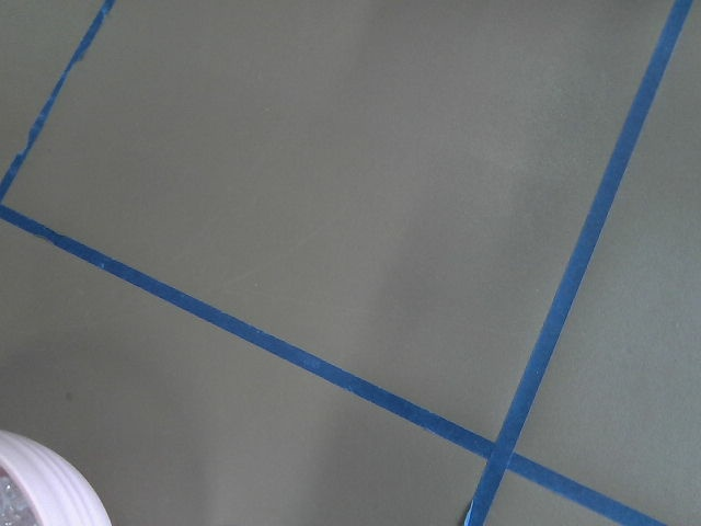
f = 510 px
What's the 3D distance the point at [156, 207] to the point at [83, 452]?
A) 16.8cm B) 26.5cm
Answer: A
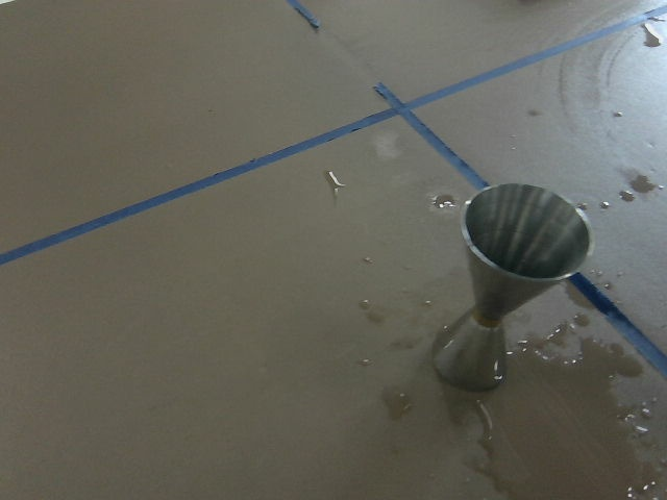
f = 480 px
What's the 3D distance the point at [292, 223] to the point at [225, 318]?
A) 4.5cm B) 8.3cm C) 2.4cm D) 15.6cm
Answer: B
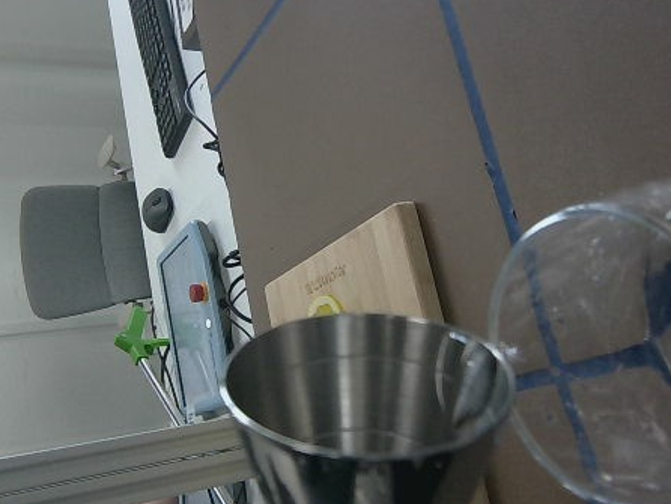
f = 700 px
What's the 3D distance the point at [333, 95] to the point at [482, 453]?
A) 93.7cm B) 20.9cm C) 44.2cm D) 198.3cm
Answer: C
